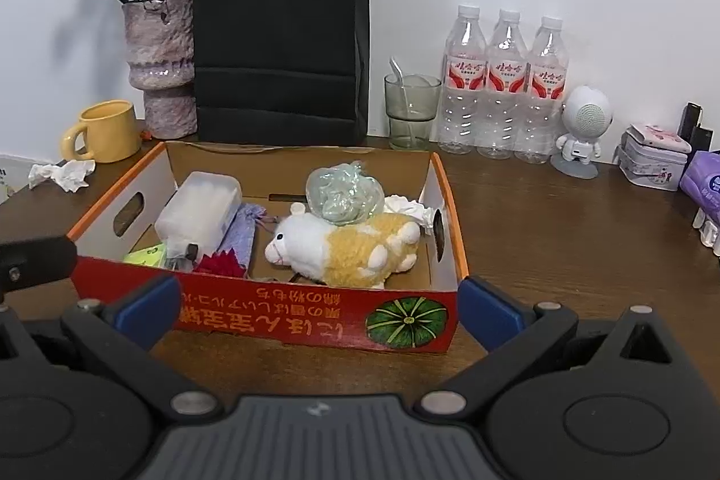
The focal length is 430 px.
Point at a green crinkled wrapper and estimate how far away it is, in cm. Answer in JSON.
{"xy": [344, 195], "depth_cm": 39.0}
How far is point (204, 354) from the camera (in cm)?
30.8
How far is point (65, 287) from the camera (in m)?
0.368
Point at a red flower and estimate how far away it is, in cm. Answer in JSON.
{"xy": [220, 263], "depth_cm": 33.3}
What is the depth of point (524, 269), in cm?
39.3
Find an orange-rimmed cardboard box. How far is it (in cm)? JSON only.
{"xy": [297, 323], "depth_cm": 30.3}
